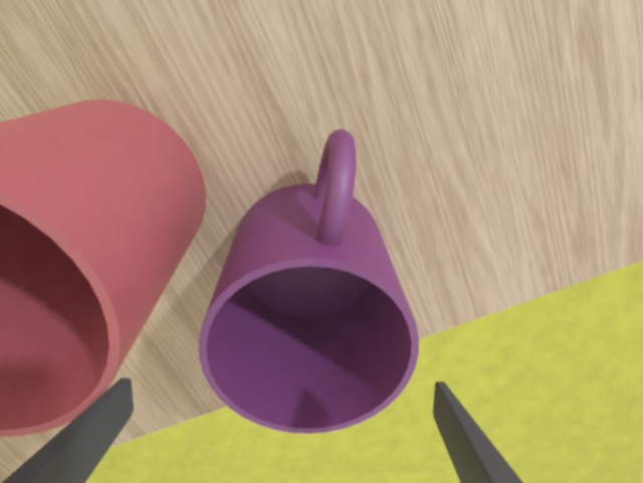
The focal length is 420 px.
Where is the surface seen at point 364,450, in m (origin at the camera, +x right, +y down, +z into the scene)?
(0.149, 0.728, 1.460)

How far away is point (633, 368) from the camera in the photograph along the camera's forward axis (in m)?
1.340

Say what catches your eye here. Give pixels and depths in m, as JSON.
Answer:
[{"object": "mug", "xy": [309, 317], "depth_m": 0.247}]

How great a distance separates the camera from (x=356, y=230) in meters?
0.175

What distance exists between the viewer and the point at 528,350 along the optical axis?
1.293m

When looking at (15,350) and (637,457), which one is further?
(637,457)

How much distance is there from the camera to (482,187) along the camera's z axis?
0.221 metres

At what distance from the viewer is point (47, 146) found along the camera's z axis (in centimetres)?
12.6

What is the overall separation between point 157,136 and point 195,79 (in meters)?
0.033

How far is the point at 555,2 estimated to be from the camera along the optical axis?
0.185 meters

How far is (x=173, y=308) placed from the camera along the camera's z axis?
9.70 inches

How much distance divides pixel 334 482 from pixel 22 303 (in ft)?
5.268

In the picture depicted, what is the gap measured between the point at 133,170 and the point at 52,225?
0.051m

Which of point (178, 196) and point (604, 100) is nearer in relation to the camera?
point (178, 196)

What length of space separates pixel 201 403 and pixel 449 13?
26.6 cm

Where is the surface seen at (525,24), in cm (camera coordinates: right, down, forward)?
(9.2, -9.7, 18.8)

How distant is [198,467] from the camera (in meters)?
1.468

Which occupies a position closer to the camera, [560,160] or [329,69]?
[329,69]
